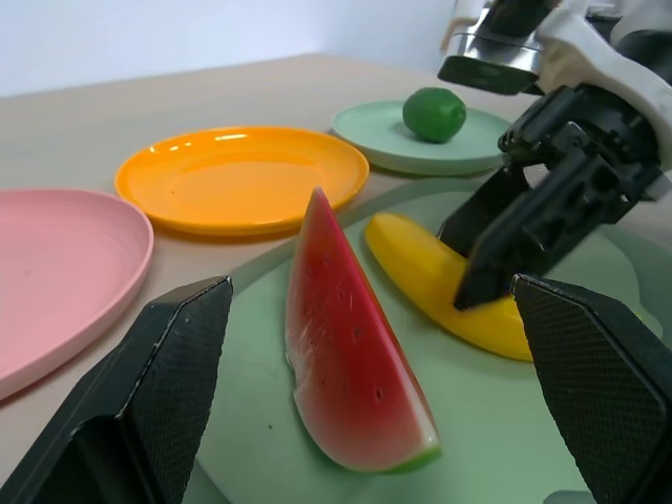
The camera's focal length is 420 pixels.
Operator: Quick one: the spot at (186,247) nearer the lens than the spot at (302,372)?
Robot: no
Operator: In this picture, how far from the camera is the spot at (98,348)?
Robot: 192 millimetres
Operator: Depth reading at the spot at (407,321)?
Robot: 214 millimetres
Operator: Depth-wise, which is further back, the spot at (167,246) or the spot at (626,390)?
Robot: the spot at (167,246)
Operator: Is the spot at (575,416) less than 40 millimetres from the camera?
Robot: no
